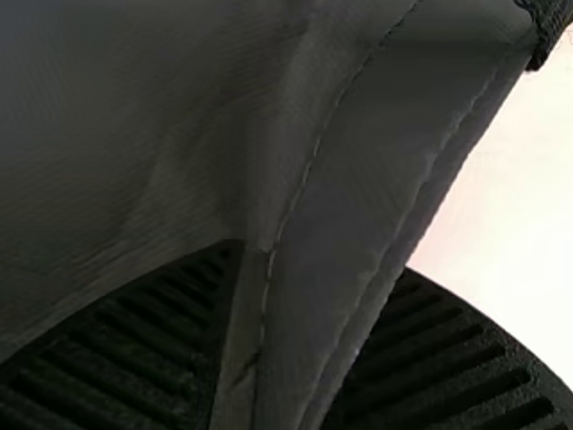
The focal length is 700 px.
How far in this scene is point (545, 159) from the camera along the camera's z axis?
39.1cm

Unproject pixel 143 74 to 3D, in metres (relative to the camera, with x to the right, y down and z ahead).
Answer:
(-0.043, -0.043, 0.215)

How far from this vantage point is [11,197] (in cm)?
19.6

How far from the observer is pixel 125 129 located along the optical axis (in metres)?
0.211

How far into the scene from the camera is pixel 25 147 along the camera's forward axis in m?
0.199

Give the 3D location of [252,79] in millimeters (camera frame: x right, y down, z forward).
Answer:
(-11, -44, 224)

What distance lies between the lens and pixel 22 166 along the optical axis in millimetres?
198

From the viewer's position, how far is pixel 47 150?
0.201m

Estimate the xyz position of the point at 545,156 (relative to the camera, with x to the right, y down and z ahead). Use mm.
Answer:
(149, -34, 391)

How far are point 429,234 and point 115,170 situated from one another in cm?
19.5

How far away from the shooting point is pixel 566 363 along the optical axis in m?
0.377

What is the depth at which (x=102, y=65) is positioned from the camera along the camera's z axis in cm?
21.0

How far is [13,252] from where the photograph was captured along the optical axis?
0.637 feet
